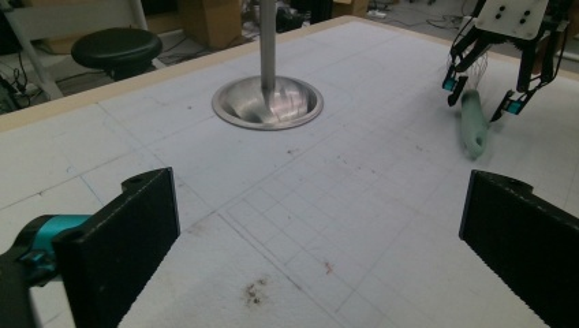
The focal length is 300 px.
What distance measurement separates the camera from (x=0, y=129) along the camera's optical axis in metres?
0.335

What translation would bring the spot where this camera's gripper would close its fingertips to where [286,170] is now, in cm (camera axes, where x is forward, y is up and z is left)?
(18.8, 0.1, 1.3)

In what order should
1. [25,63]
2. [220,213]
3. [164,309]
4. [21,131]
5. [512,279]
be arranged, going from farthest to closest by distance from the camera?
1. [25,63]
2. [21,131]
3. [220,213]
4. [164,309]
5. [512,279]

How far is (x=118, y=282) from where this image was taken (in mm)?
62

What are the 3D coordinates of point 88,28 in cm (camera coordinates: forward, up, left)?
(145.1, 67.2, 99.5)

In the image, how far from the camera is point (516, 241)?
0.074 metres

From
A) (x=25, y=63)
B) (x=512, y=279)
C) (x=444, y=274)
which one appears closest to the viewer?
(x=512, y=279)

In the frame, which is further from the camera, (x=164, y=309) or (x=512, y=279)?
(x=164, y=309)

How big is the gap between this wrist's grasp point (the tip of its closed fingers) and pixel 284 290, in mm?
124

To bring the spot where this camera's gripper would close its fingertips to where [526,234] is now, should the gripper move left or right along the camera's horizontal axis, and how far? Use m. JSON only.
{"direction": "right", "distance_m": 0.048}

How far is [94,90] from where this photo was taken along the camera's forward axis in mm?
413

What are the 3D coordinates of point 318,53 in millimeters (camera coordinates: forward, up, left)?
(553, 206, -54)

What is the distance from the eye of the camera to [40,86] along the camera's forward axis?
149.5cm

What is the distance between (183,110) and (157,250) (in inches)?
13.11

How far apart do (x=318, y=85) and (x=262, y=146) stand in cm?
17.4

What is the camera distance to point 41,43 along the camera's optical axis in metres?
1.674

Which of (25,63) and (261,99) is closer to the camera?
(261,99)

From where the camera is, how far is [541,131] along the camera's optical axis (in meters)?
0.379

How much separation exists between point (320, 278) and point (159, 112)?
0.942ft

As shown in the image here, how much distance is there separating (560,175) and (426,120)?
0.148 m

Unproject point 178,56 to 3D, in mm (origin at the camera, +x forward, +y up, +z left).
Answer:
(2063, 750, 779)

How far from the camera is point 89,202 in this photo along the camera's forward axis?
10.18 inches

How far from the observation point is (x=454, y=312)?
199 mm

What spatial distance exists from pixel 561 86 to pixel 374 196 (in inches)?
17.76

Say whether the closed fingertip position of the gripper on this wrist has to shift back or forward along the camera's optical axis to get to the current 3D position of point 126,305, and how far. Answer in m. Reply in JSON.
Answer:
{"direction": "back", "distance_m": 0.049}

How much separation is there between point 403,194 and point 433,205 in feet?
0.091

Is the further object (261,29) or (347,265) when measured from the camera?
(261,29)
